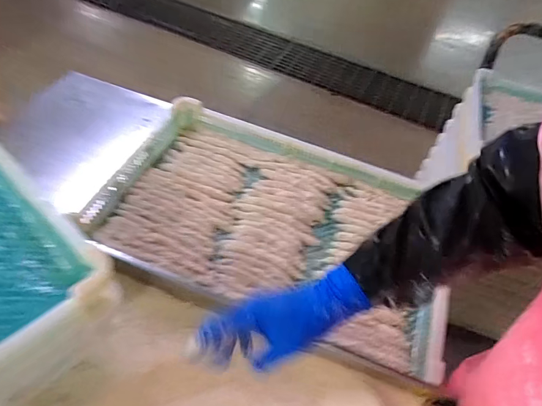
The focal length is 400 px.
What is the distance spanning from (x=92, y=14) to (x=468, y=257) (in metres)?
2.776

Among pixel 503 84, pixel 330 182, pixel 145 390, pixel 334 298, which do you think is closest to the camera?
pixel 334 298

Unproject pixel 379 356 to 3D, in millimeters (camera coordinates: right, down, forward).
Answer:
(152, 216, 567)

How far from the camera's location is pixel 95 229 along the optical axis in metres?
0.644

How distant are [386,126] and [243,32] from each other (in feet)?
3.654

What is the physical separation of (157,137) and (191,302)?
35.2cm

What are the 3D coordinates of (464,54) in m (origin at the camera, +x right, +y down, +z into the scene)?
(1.190, -0.916, 2.485)

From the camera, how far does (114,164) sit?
0.760 metres

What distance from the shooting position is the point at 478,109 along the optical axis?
42.14 inches

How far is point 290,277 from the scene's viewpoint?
634 millimetres

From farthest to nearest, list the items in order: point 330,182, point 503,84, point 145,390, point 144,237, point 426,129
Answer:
point 426,129
point 503,84
point 330,182
point 144,237
point 145,390

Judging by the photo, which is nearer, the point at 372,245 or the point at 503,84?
the point at 372,245

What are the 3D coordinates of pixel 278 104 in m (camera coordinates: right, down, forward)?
(0.047, -0.603, 2.469)

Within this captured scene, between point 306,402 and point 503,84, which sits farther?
point 503,84

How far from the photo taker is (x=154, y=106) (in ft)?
2.932

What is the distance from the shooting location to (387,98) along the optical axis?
2355mm

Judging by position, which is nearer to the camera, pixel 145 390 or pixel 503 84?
pixel 145 390

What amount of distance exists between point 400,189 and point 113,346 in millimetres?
551

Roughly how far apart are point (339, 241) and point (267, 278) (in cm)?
14.8

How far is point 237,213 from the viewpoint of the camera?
0.702 metres

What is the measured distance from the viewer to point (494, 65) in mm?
1112

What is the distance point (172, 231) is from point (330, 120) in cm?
187.7

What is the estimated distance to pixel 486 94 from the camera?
1077mm
